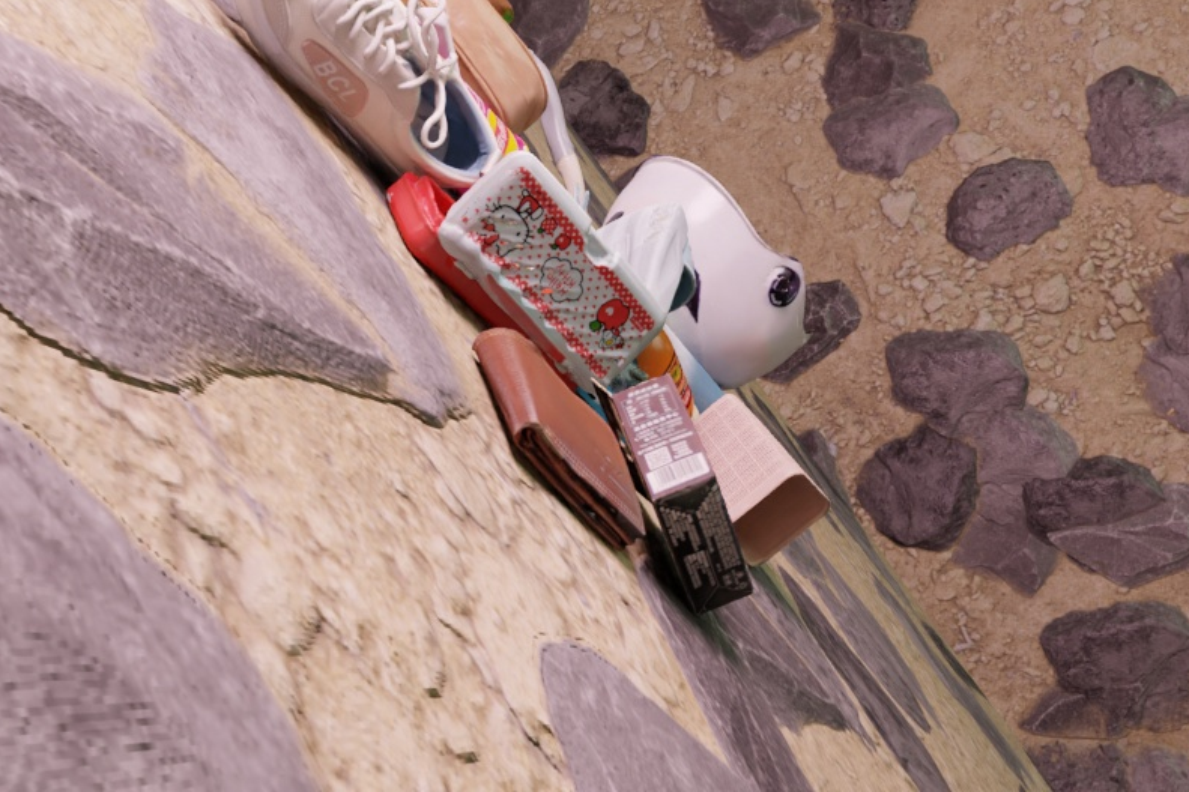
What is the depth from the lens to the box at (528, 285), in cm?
91.8
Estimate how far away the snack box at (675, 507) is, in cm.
88.7
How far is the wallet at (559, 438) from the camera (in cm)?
80.0
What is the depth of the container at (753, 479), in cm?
119.9
